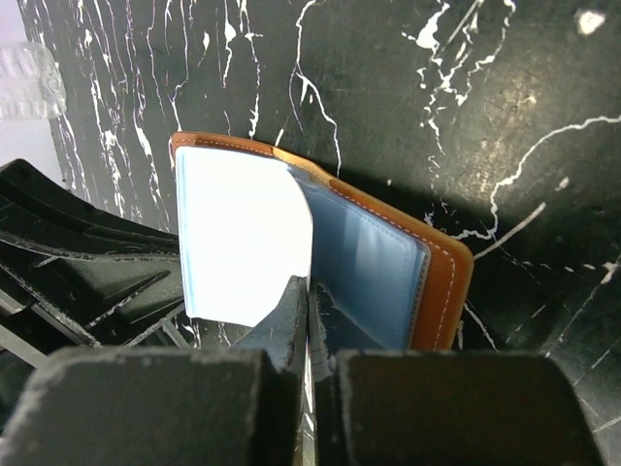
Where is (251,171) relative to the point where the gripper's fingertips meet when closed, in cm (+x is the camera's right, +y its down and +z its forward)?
(-2.4, -4.7, 1.0)

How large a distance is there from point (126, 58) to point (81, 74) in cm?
11.7

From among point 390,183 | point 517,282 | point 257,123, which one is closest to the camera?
point 517,282

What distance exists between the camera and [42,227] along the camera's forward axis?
0.172 metres

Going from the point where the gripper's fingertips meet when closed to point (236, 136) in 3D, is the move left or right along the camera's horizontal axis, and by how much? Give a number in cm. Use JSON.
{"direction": "left", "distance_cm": 3.6}

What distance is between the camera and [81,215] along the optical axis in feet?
0.634

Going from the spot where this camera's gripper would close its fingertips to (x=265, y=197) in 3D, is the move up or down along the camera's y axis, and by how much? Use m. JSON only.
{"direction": "up", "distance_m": 0.036}

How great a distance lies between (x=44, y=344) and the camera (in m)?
0.185

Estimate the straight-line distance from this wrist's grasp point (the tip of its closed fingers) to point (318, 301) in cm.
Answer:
3.6

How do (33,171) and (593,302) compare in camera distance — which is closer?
(593,302)

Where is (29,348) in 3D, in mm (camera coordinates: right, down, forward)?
(-135, 53, 178)

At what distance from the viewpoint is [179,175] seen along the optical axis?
0.169m

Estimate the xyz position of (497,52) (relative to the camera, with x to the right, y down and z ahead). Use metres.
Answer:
(0.044, -0.044, 0.091)

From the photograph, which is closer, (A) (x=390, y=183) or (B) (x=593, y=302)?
(B) (x=593, y=302)

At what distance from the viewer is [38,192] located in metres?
0.185

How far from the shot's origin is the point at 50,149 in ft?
1.772

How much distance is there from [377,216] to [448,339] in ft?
0.133

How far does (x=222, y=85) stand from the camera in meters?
0.179

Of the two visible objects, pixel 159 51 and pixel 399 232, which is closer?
pixel 399 232

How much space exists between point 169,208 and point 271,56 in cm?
16.3

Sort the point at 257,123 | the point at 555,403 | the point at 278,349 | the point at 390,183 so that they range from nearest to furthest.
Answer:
the point at 555,403
the point at 278,349
the point at 390,183
the point at 257,123

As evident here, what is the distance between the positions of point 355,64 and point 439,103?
0.106ft

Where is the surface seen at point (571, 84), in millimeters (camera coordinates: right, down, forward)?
(56, -33, 82)

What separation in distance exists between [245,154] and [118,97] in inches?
7.24

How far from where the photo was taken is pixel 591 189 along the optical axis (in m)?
0.085

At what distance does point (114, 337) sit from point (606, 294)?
0.215 m

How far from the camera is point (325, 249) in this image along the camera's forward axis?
134mm
